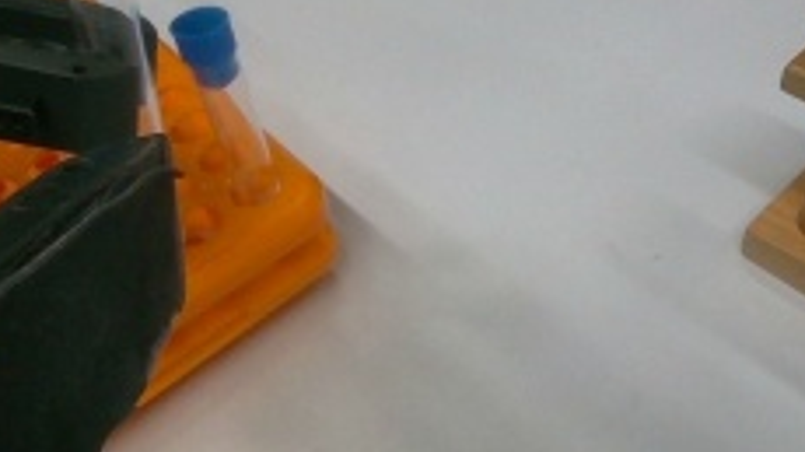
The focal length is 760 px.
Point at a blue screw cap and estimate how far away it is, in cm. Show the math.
Position in the image: (201, 26)
Opposite edges: (193, 9), (226, 86)
Size in pixels = √((226 − 193)² + (86 − 9)²) = 84 px
True size ≈ 2.3 cm
Depth = focal length × true size / size in pixels = 760 × 2.3 / 84 = 20.8 cm
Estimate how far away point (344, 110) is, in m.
0.355
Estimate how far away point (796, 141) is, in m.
0.310
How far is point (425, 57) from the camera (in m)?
0.378
